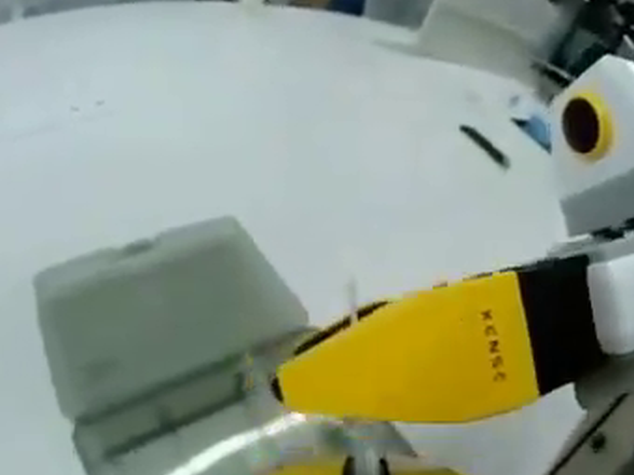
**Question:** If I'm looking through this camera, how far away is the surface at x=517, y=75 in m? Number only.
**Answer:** 1.384

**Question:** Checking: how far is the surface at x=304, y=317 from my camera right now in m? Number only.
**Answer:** 0.253

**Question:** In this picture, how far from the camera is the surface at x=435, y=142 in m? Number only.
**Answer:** 0.604

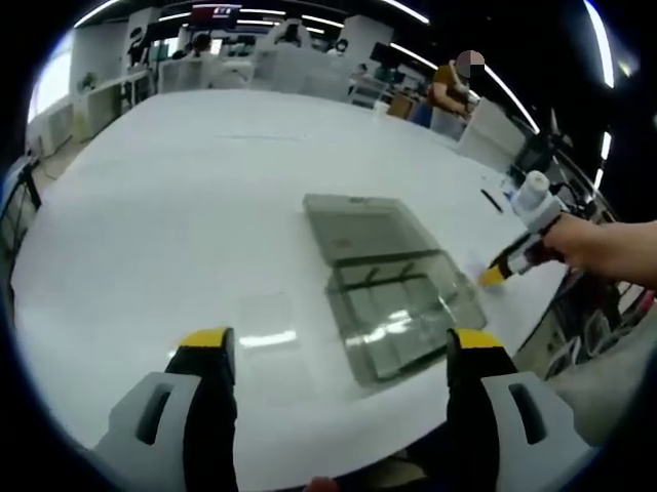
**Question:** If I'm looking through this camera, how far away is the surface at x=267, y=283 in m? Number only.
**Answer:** 0.216

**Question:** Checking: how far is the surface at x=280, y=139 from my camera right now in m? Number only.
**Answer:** 0.458

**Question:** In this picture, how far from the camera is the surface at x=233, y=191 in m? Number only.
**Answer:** 0.297

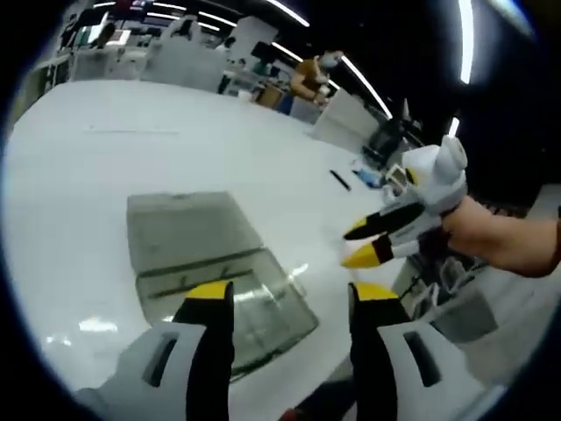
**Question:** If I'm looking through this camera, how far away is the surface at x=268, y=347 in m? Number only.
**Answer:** 0.167

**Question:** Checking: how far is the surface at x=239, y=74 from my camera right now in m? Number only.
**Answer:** 2.295

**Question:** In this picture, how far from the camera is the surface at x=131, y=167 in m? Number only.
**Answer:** 0.242

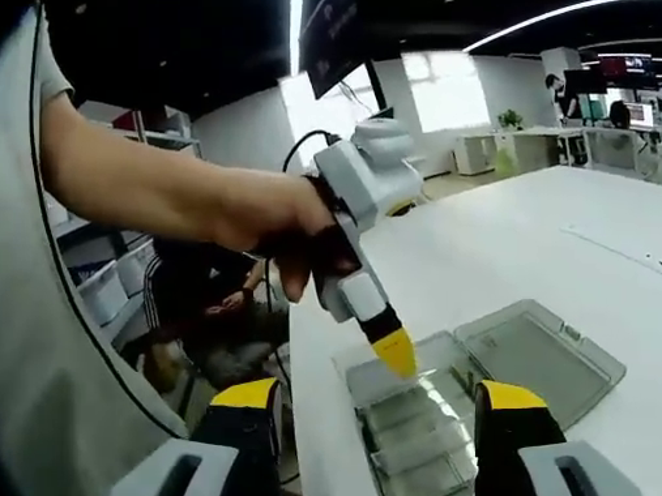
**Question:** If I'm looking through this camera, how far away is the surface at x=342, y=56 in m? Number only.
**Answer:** 0.784

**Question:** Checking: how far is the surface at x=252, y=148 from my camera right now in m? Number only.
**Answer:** 4.096

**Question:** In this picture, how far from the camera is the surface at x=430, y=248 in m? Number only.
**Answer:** 0.559

